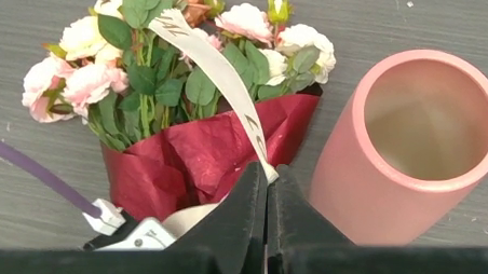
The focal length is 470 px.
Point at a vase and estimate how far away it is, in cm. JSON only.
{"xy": [412, 149], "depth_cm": 37.9}
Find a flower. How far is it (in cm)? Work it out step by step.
Pixel: (244, 19)
Endpoints: (222, 13), (269, 27)
Size in the image = sqrt((269 - 222)^2 + (27 - 13)^2) = 49 px
True size: about 5.9 cm
Distance from the camera = focal length * true size / size in the image = 470 * 5.9 / 49 = 56.6 cm
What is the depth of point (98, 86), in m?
0.499
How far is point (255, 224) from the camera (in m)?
0.095
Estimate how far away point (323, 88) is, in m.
0.573
